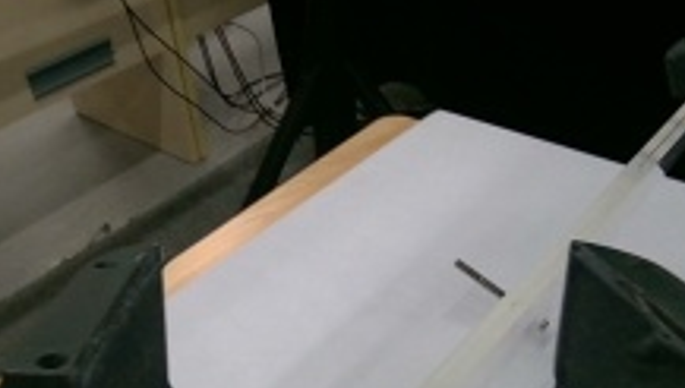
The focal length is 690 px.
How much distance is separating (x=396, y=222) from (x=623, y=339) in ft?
1.519

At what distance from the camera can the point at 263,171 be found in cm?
118.4

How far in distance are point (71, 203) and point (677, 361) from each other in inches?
69.84

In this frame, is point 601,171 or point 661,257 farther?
point 601,171

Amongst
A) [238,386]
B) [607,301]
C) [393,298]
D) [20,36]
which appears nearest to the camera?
[607,301]

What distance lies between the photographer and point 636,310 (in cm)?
8.4

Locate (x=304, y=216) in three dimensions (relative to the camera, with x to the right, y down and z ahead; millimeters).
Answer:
(-32, 19, 565)

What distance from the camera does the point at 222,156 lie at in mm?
1845

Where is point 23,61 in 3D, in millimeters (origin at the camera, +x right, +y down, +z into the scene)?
(-654, -271, 1382)

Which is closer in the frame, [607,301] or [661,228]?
[607,301]

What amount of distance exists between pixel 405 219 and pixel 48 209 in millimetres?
1371

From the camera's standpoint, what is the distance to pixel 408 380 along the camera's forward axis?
1.364 ft

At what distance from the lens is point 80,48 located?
1478mm

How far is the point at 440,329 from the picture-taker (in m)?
0.452

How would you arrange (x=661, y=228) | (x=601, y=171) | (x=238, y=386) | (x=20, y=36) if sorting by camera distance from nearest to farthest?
(x=238, y=386), (x=661, y=228), (x=601, y=171), (x=20, y=36)

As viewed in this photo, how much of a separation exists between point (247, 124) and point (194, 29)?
362 mm

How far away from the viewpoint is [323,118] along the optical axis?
4.153 feet

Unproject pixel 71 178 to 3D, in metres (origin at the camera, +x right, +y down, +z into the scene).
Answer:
(-0.730, -0.042, 1.799)

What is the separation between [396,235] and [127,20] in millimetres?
1214

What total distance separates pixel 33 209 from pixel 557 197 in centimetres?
146.3

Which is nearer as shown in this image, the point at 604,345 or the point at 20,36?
the point at 604,345

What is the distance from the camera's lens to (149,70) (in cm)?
171.8

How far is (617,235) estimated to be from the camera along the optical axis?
1.709ft
